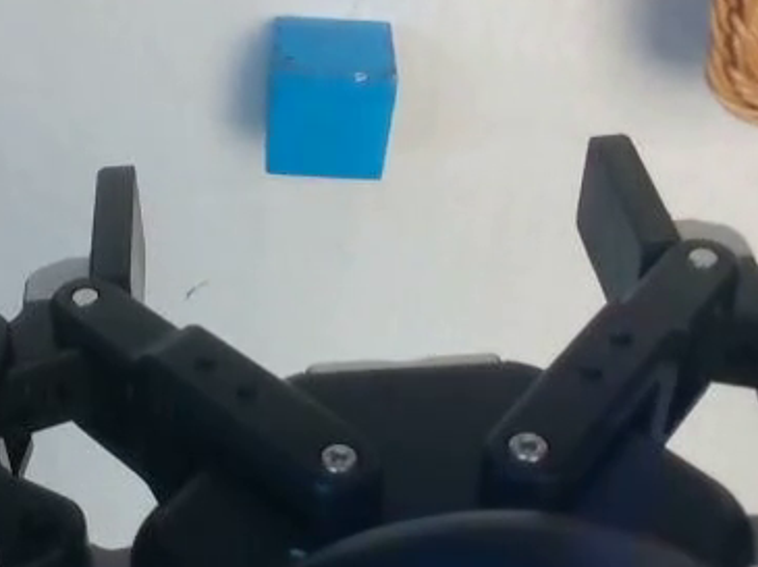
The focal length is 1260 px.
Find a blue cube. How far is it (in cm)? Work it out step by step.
Position in the image: (329, 96)
Endpoints: (332, 19), (332, 177)
Size in pixels = 177 - 19 = 158 px
Real size ≈ 6.7 cm
Depth = focal length × real size / size in pixels = 1260 × 6.7 / 158 = 53.4 cm
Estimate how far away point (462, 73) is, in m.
0.56
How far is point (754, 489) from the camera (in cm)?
72.5
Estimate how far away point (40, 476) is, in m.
0.75
